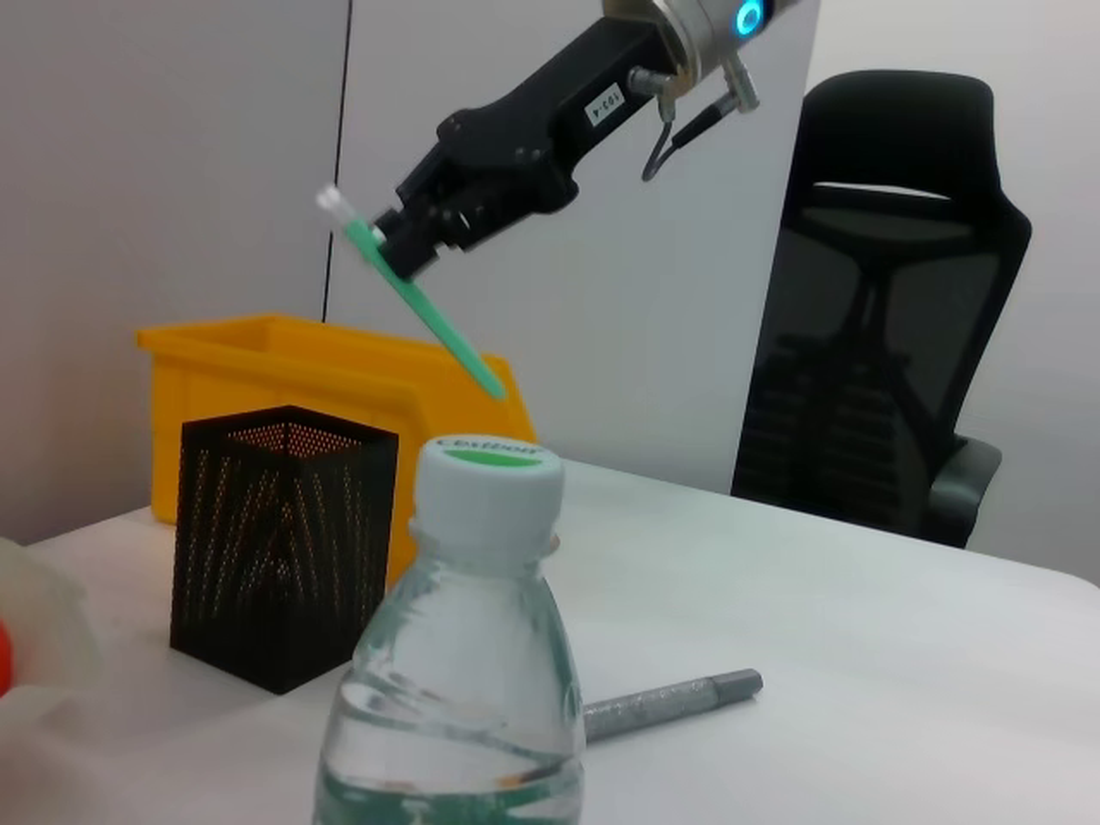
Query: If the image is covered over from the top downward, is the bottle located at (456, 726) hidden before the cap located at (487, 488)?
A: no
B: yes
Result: A
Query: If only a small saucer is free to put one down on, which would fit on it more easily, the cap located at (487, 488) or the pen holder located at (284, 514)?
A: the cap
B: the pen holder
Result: A
